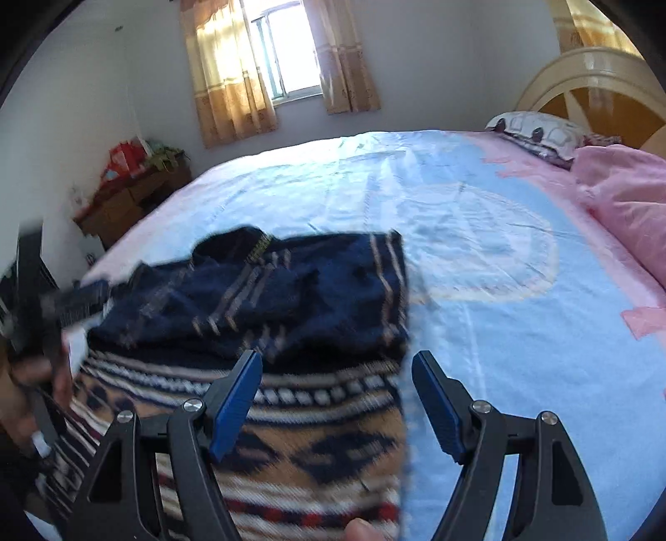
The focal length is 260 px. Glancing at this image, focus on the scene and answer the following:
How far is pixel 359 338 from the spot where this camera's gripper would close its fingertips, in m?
0.06

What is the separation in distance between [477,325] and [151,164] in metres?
2.52

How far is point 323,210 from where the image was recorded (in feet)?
1.46

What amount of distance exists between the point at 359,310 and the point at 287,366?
0.253 feet

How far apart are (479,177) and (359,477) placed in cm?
58.0

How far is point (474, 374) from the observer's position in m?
0.17

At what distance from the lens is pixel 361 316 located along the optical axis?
0.21 meters

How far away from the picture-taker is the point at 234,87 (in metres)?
1.52

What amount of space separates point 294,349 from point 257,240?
0.628 feet

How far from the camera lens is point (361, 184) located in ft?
1.70

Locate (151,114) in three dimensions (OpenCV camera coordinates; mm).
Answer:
(-1902, -1783, 1662)

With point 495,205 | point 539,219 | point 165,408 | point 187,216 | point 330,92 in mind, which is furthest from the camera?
point 330,92

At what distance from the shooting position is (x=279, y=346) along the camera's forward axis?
212 mm

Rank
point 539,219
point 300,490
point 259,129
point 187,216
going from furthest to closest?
1. point 259,129
2. point 187,216
3. point 539,219
4. point 300,490

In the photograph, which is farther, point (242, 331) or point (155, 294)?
point (155, 294)

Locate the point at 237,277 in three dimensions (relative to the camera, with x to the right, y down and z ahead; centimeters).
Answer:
(-12.1, -1.1, 30.0)

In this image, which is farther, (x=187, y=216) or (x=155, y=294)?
(x=187, y=216)

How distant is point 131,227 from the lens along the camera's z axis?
146.1cm

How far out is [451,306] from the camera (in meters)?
0.23

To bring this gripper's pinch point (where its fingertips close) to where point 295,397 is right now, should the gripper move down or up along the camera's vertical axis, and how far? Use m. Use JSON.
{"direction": "down", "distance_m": 0.045}

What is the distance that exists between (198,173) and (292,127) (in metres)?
1.07

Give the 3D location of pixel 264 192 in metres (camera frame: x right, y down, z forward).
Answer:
(-0.182, -0.243, 0.611)

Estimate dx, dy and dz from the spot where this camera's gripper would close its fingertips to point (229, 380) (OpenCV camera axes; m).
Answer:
(-0.040, -0.002, -0.044)

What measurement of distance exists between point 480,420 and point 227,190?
0.82m

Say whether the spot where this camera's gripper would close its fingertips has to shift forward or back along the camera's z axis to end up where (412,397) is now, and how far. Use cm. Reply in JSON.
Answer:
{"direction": "forward", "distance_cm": 3.1}

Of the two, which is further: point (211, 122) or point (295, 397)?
point (211, 122)

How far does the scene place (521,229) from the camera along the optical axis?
30.0cm
